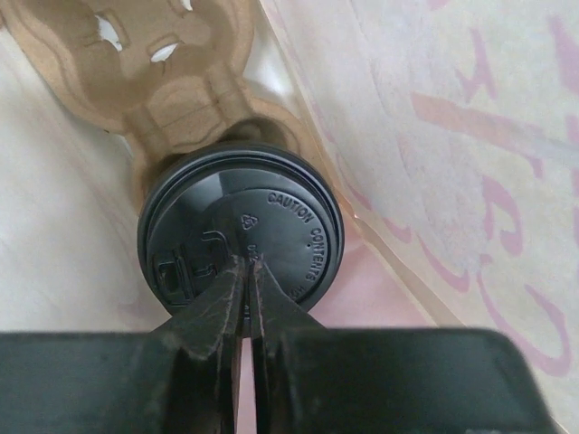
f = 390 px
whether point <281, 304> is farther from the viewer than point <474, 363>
Yes.
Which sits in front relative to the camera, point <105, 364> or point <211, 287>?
The closer one is point <105, 364>.
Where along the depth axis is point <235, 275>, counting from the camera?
It's roughly 12.3 cm from the lens.
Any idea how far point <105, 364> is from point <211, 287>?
The distance is about 8.0 cm.
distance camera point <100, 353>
Somewhere near 3.2 cm.
